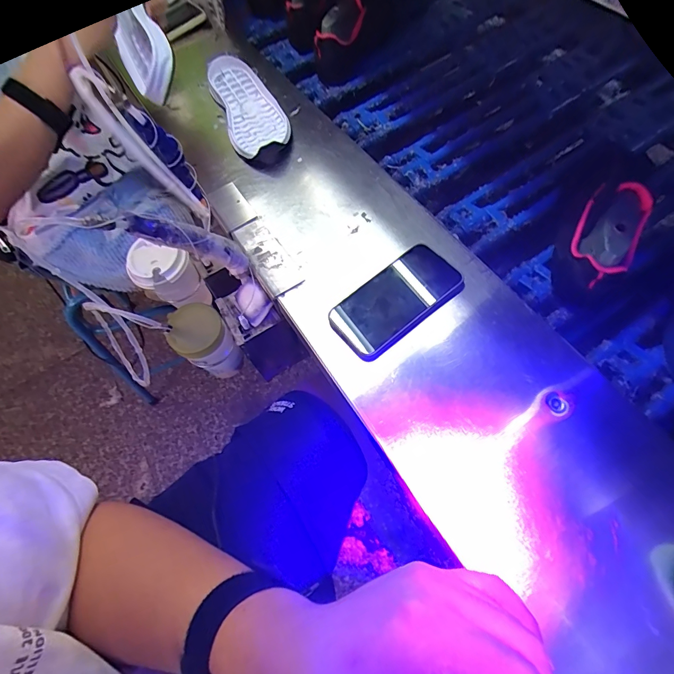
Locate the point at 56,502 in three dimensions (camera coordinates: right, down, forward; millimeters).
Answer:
(-200, 118, 277)

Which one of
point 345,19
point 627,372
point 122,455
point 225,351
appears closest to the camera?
point 627,372

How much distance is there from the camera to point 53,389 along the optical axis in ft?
4.710

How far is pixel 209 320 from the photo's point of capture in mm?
541

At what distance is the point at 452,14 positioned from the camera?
0.822m

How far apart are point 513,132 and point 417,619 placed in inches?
28.25

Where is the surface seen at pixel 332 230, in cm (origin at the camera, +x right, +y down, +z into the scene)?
(-0.6, -15.0, 54.7)

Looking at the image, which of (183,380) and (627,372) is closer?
(627,372)

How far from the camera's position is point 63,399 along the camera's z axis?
1391 millimetres

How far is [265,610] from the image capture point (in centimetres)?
21.1

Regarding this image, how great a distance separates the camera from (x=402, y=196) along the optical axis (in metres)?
0.552

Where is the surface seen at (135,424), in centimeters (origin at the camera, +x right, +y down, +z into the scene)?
(-67.0, 29.1, 129.1)

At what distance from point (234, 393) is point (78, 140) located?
2.681ft

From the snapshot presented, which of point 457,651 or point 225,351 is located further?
point 225,351

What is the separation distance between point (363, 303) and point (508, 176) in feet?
1.131

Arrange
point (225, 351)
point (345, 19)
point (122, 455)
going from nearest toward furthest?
point (225, 351)
point (345, 19)
point (122, 455)

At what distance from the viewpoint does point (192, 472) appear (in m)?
0.568

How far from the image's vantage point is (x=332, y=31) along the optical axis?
0.684 meters

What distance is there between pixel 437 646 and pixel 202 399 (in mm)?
1256

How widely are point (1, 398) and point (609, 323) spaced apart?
6.144 ft

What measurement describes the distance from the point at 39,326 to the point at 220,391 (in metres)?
0.895

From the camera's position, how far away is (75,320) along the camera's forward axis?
93.5 cm

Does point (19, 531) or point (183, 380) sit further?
point (183, 380)
